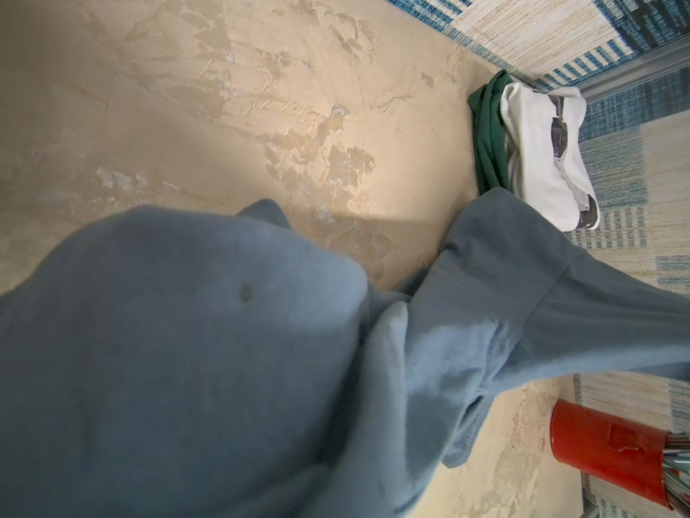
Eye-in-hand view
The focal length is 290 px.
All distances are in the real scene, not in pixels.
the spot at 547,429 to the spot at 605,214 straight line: 0.38 meters
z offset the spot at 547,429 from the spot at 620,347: 0.25 meters
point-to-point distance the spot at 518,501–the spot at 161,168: 0.59 meters
